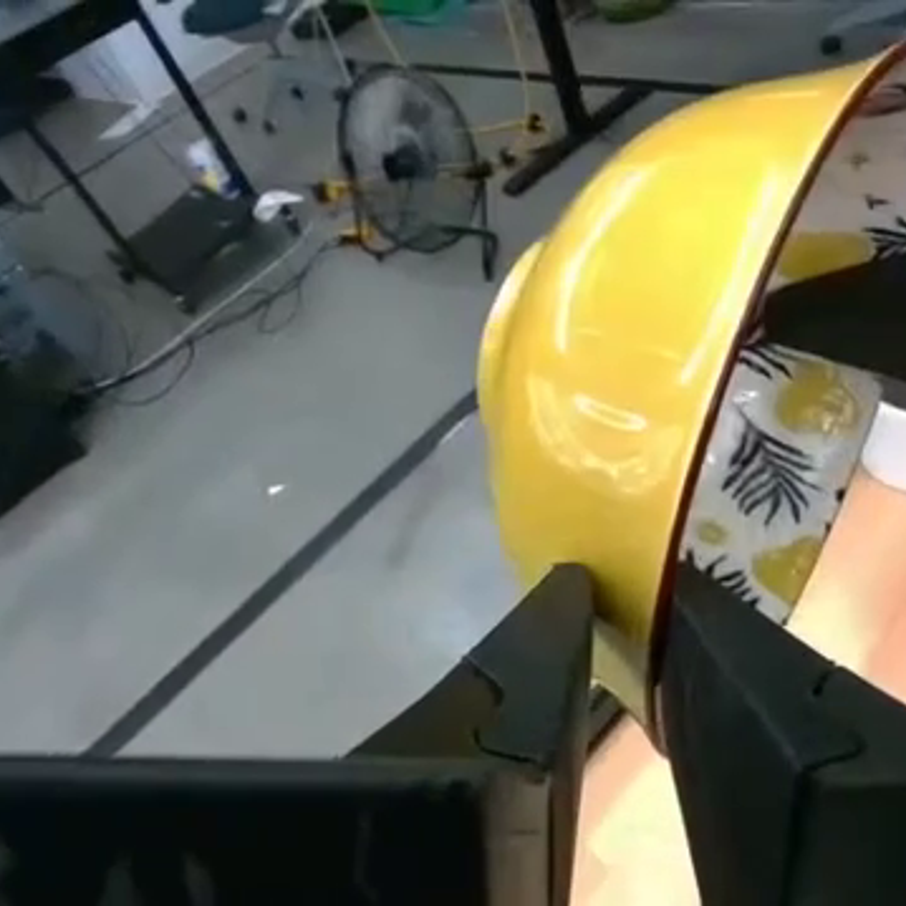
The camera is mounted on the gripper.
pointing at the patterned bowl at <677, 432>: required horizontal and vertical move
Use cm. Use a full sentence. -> Aiming the tool tip at the patterned bowl at <677, 432> without moving forward requires 0.5cm right and 2.7cm up.
